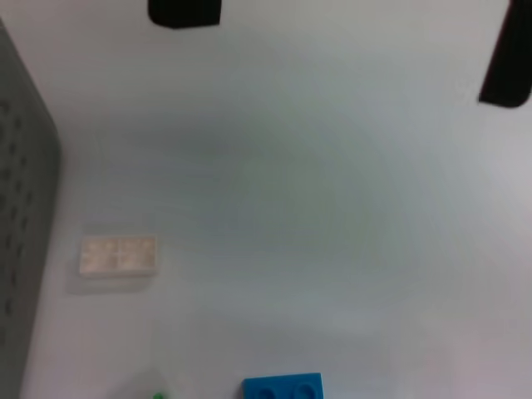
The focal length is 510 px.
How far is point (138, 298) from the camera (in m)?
0.219
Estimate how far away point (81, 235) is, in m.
0.228
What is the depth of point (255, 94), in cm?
26.0
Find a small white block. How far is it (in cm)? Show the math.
Position in the image: (108, 257)
Edge pixels: (80, 257), (156, 256)
Size in the image = sqrt((156 - 80)^2 + (257 - 256)^2) = 76 px
True size ≈ 3.1 cm
Distance = focal length * true size / size in the image = 510 * 3.1 / 76 = 20.8 cm
